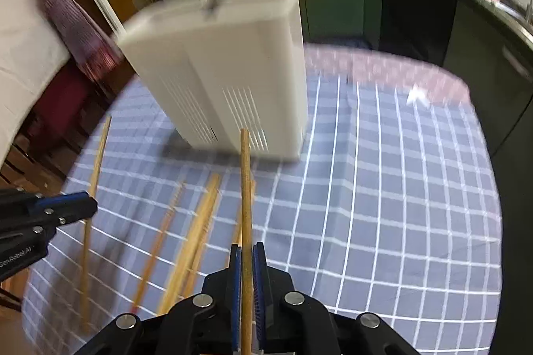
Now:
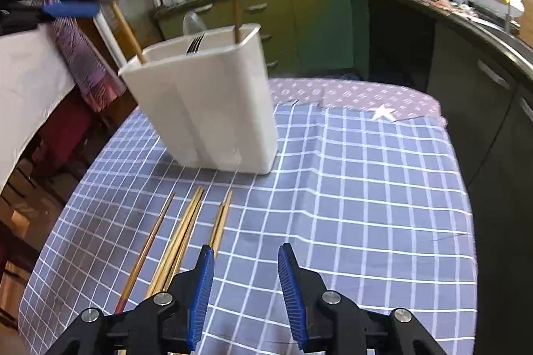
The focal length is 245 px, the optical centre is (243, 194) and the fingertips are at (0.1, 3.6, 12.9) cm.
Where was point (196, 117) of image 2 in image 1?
[213, 93]
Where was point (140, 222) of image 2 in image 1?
[149, 215]
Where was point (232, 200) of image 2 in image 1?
[256, 192]
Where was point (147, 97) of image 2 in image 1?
[152, 69]
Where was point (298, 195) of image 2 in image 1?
[333, 190]
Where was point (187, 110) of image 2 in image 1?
[203, 85]
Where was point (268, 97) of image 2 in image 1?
[303, 73]
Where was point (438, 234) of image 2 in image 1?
[472, 240]
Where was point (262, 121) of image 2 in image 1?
[295, 101]
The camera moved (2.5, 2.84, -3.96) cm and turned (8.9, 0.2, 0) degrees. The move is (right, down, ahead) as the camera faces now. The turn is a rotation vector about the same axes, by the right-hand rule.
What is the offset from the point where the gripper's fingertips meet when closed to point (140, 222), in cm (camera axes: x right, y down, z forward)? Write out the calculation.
In image 1: (149, 215)
Lens distortion: small
With the camera's turn undone = (149, 215) rotated by (-8.9, -0.2, 0) degrees = (146, 254)
Shift in y = 254 - 222 = 32 px
Pixels from centre = 254 - 194 = 60 px
Depth = (focal length × move down - pixels from centre × move ahead) / shift = (245 × 2.84 - 60 × (-3.96)) / 32 = (695.8 - (-237.6)) / 32 = 933.4 / 32 = 29.2 cm
Right of the camera ≈ -13.2 cm
Down from the camera ≈ 3.6 cm
Offset = (right, down, depth) - fingertips = (-13.2, 3.6, 29.2) - (0.1, 3.6, 12.9) = (-13.3, 0.0, 16.3) cm
Between the fingers? no
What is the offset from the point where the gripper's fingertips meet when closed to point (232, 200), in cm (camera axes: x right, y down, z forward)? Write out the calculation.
In image 1: (256, 192)
Lens distortion: small
With the camera's turn undone = (256, 192) rotated by (-8.9, -0.2, 0) degrees = (255, 230)
Shift in y = 230 - 200 = 30 px
Pixels from centre = 230 - 194 = 36 px
Depth = (focal length × move down - pixels from centre × move ahead) / shift = (245 × 2.84 - 36 × (-3.96)) / 30 = (695.8 - (-142.56)) / 30 = 838.36 / 30 = 27.9 cm
Right of the camera = (x - centre x) × depth / focal length = (232 - 243) × 27.9 / 245 = -1.3 cm
Down from the camera = (y - centre y) × depth / focal length = (200 - 194) × 27.9 / 245 = 0.7 cm
Offset = (right, down, depth) - fingertips = (-1.3, 0.7, 27.9) - (0.1, 3.6, 12.9) = (-1.4, -2.9, 15.0) cm
Between the fingers? no
